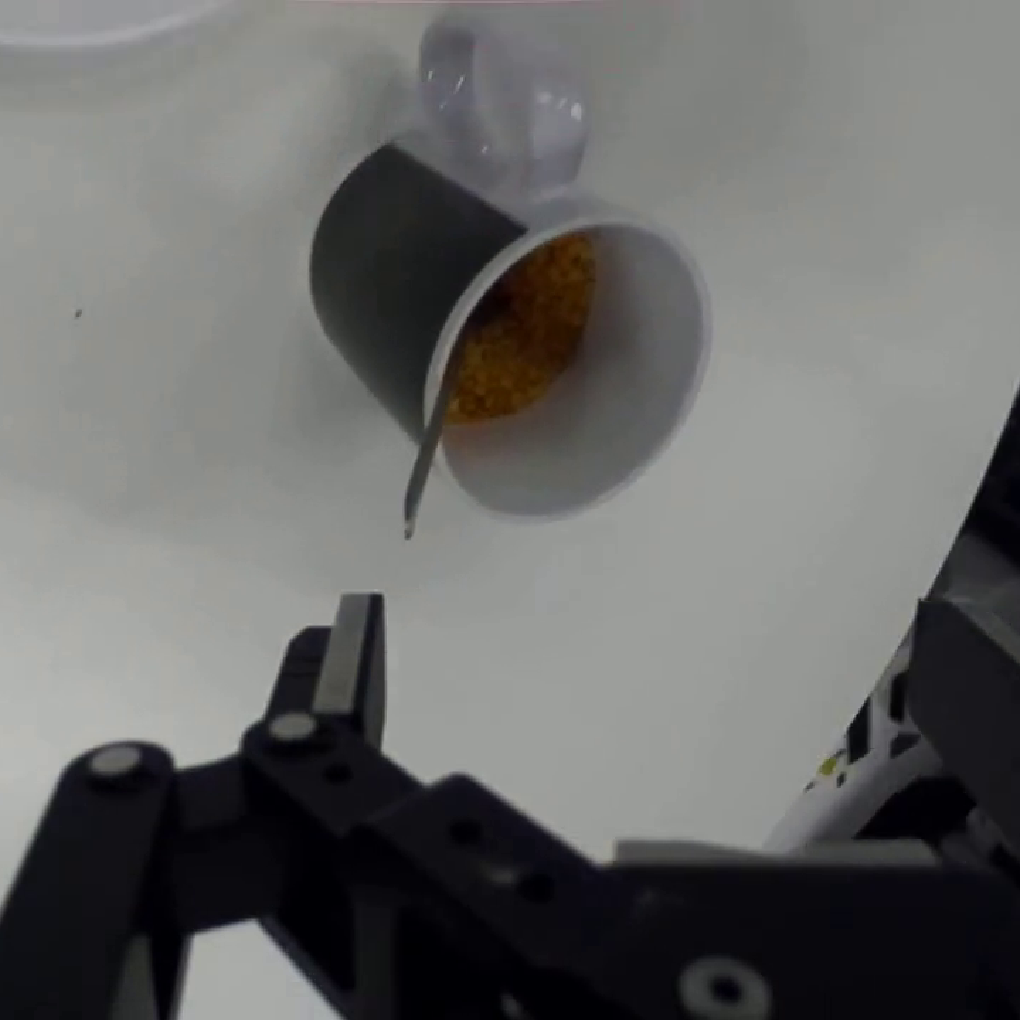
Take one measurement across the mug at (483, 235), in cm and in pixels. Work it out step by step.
Real size ≈ 13.7 cm
Edge pixels: (419, 77), (593, 503)
Apparent size = √((593 − 419)² + (503 − 77)²) = 460 px
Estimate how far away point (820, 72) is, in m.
0.368
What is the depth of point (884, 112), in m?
0.391
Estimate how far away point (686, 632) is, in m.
0.512
